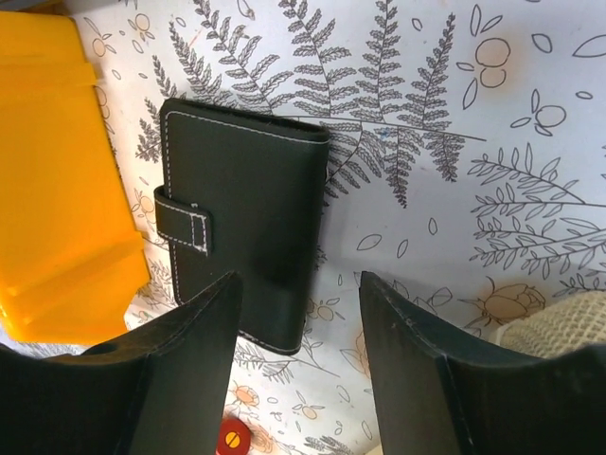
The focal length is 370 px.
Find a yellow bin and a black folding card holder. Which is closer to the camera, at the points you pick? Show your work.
Yellow bin: pixel (72, 261), depth ≈ 17.9 cm
Black folding card holder: pixel (239, 199), depth ≈ 14.9 cm
Compare the depths: 14.9 < 17.9
Answer: black folding card holder
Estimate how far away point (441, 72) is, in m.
0.112
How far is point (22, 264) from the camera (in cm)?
16.0
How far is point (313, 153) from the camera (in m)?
0.129
